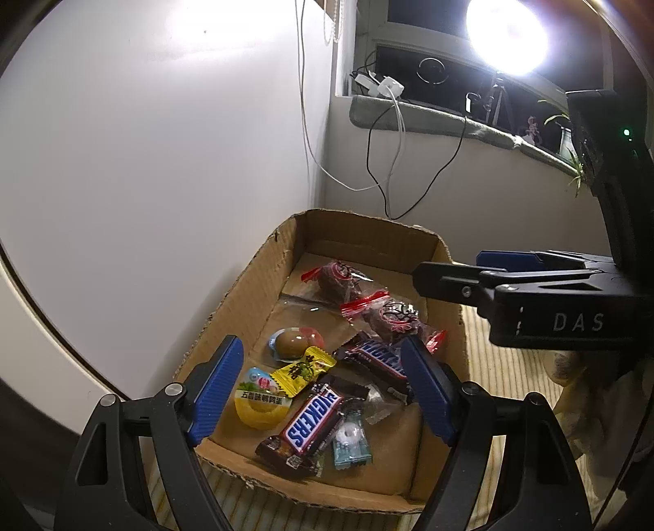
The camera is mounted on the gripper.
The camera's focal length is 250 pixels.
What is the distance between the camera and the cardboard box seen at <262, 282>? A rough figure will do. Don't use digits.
Two hundred twenty millimetres.

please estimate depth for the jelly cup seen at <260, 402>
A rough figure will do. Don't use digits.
One hundred fifty-one millimetres.

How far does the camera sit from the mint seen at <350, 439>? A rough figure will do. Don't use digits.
One hundred forty-three millimetres.

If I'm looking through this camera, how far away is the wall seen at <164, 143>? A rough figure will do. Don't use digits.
One hundred twenty-four millimetres.

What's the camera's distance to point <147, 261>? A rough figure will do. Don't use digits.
One hundred thirty-eight millimetres.

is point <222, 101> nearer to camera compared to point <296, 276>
Yep.

